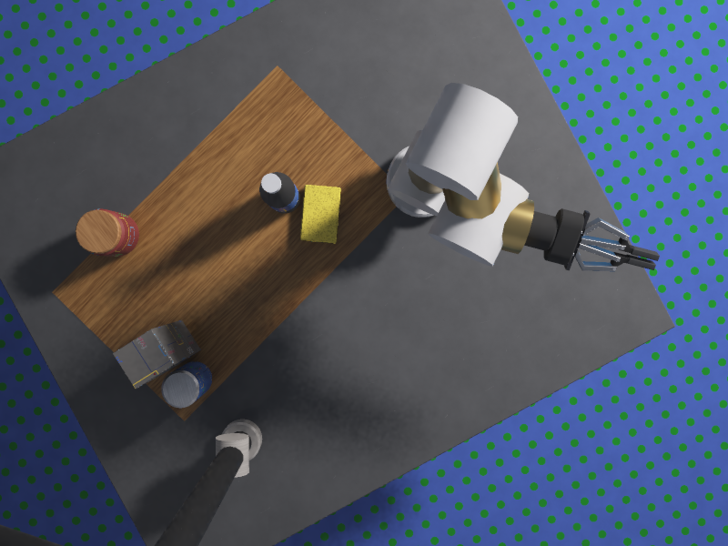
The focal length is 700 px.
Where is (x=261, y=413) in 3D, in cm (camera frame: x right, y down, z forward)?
(-19.6, 26.9, 133.6)

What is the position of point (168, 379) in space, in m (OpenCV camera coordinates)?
(-0.338, 0.184, 1.210)

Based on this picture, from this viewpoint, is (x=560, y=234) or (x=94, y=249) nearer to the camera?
(x=560, y=234)

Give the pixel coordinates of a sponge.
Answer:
(320, 214)

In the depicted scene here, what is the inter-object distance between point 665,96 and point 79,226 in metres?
1.742

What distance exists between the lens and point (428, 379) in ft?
4.405

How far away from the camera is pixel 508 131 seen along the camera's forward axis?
0.883m

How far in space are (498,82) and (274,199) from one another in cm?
50.6

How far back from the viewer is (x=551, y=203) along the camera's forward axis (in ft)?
4.415

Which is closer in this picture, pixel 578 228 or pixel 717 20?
pixel 578 228

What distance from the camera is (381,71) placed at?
133.7cm

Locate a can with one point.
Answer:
(187, 384)

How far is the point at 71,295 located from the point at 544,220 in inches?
34.91

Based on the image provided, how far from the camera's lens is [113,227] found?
1217 mm

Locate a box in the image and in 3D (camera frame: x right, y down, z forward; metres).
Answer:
(156, 352), at (-0.335, 0.128, 1.125)

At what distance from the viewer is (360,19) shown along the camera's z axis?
1336 millimetres

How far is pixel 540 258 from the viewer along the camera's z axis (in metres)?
1.346

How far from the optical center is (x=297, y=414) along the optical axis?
1.338 meters

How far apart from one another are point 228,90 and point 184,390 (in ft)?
1.864

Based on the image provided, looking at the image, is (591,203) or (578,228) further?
(591,203)

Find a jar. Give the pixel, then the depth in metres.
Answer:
[106, 233], 1.217 metres
